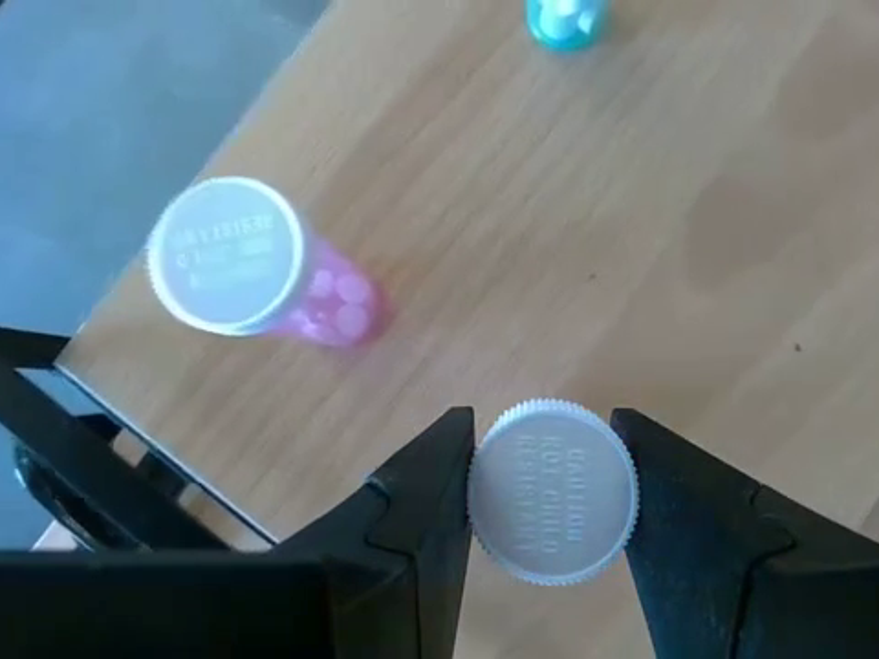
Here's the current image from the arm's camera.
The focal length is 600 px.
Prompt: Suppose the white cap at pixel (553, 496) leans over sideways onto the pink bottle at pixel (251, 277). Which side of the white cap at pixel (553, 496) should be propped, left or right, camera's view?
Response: Left

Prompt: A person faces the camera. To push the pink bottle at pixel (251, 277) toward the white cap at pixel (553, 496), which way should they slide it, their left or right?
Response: Left

